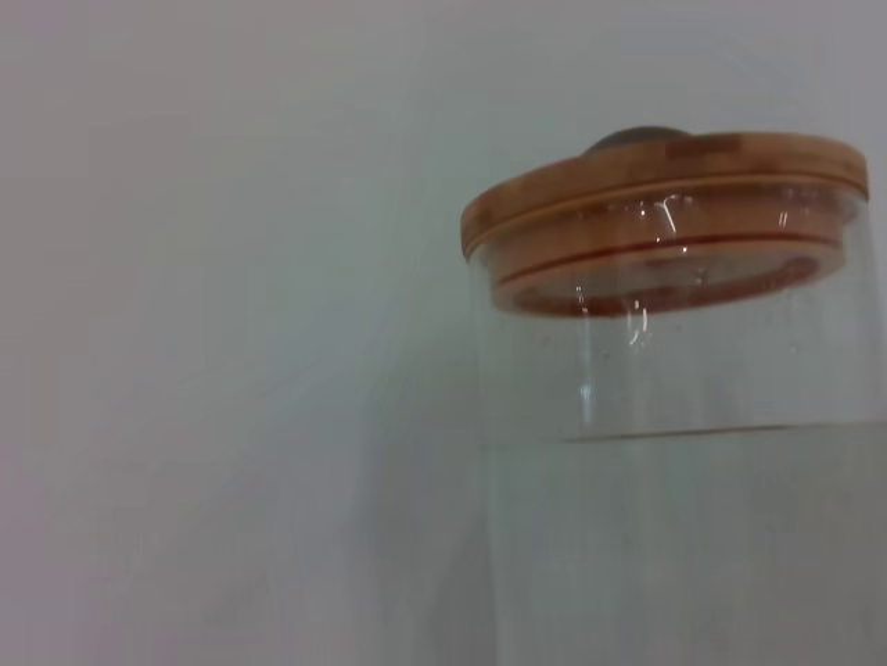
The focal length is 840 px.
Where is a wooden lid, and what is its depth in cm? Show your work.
Position in the image: (679, 163)
Endpoints: (468, 205), (852, 148)
Size in the image = sqrt((852 - 468)^2 + (205 - 148)^2) = 388 px
Actual size ≈ 12.8 cm
Distance = focal length * actual size / size in the image = 840 * 12.8 / 388 = 27.7 cm
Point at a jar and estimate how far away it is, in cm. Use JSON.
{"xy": [675, 283], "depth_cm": 29.2}
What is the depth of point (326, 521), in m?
0.401
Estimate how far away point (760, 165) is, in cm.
26.0
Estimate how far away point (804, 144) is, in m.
0.265
